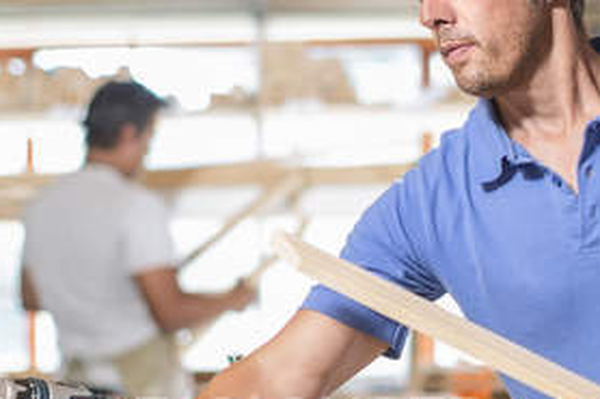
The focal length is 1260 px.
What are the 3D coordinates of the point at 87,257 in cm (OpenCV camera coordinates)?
(-59, 16, 350)

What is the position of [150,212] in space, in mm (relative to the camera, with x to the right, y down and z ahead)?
(-412, 37, 3467)

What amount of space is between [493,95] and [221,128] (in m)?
4.15

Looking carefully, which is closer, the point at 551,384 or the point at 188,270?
the point at 551,384

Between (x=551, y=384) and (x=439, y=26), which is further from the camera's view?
(x=439, y=26)

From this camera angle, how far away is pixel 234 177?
3.82 m

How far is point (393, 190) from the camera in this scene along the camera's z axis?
5.54ft

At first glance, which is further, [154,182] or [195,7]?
[195,7]

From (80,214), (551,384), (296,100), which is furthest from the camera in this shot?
(296,100)

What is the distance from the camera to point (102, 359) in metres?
3.61

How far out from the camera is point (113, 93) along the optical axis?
353cm

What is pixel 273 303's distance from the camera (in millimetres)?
5802

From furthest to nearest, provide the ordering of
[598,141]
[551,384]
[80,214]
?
[80,214]
[598,141]
[551,384]

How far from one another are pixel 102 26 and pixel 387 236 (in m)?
4.49

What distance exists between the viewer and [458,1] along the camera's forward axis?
1571 mm

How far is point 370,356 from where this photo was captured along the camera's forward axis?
1.66 m

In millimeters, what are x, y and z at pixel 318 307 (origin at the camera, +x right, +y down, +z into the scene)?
(24, 139, 1609)

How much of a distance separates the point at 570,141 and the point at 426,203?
20cm

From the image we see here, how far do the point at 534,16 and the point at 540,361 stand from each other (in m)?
0.50

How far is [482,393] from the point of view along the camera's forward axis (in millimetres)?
4628

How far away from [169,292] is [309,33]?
9.16ft

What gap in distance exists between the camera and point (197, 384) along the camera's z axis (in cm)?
380

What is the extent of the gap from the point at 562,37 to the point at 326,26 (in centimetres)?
439
